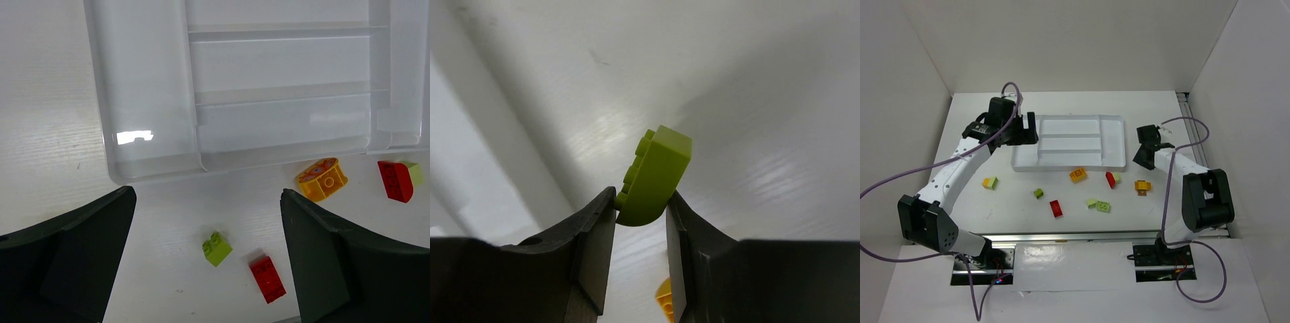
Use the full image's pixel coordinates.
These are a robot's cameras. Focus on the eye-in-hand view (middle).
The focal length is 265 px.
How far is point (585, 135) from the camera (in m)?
0.184
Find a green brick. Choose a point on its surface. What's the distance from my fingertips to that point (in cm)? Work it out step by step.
Where the fingertips would meet: at (640, 193), depth ≈ 14.9 cm
Green brick: at (655, 176), depth ≈ 12.0 cm
Forward = object depth − fingertip depth = 12.0 − 14.9 = -2.9 cm
Right of the fingertips ≈ 0.8 cm
Down from the fingertips ≈ -1.2 cm
Distance = √(forward² + right² + down²) = √((-2.9)² + 0.8² + (-1.2)²) = 3.2 cm
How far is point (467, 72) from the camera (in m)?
0.161
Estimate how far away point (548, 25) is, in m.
0.168
